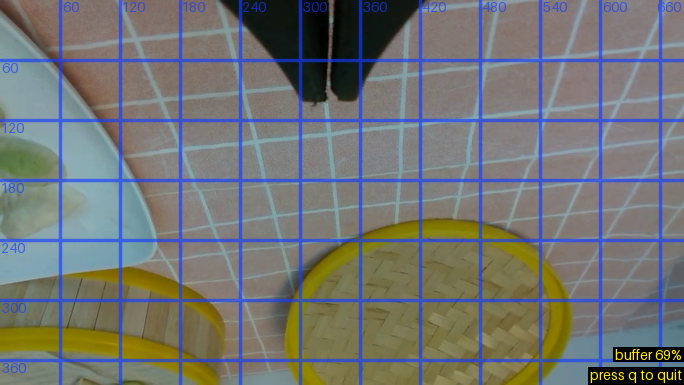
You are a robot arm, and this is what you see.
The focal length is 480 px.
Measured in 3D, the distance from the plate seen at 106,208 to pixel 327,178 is 6.1 in.
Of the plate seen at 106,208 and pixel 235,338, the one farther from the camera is pixel 235,338.
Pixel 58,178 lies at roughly 12.1 in from the camera.
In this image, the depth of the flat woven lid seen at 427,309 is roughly 18.2 in.
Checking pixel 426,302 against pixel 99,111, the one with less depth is pixel 99,111.
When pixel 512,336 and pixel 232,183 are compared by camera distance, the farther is pixel 512,336.
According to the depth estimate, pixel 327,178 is 13.5 in from the camera.
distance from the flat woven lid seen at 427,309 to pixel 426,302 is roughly 0.4 in
